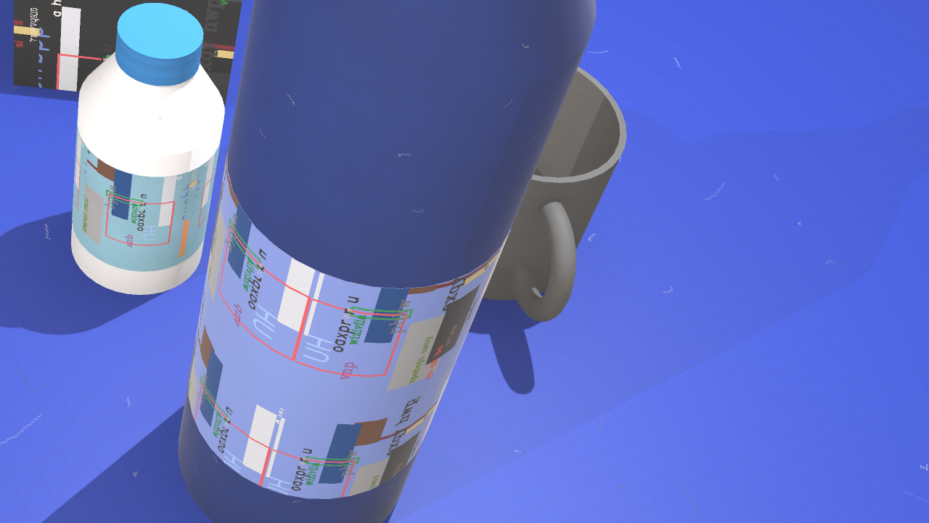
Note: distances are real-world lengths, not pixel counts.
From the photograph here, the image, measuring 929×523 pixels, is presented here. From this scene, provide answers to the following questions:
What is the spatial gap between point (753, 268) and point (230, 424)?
0.30 m

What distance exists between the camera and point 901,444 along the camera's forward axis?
0.60 m

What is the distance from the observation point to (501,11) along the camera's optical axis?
31.5 cm

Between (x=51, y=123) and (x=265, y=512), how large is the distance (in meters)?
0.23

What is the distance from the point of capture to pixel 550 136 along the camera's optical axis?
618 mm

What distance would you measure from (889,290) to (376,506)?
1.015 feet

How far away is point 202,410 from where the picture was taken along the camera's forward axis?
45.6 cm

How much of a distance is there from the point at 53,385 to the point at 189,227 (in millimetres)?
79

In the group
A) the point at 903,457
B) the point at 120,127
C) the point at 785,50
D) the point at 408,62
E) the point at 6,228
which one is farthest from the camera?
the point at 785,50

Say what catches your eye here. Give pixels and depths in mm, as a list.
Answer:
- bottle [146, 155]: 485 mm

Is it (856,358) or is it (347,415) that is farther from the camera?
(856,358)

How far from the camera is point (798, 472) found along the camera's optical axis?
1.875 ft

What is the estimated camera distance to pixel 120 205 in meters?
0.51

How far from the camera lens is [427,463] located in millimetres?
527

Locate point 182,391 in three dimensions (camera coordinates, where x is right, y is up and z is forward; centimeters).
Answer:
(-11.0, -5.0, 52.0)

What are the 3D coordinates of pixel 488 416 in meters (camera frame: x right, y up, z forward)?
(0.010, -0.064, 0.549)

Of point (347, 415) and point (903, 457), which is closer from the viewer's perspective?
point (347, 415)

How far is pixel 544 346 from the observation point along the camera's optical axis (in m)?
0.58
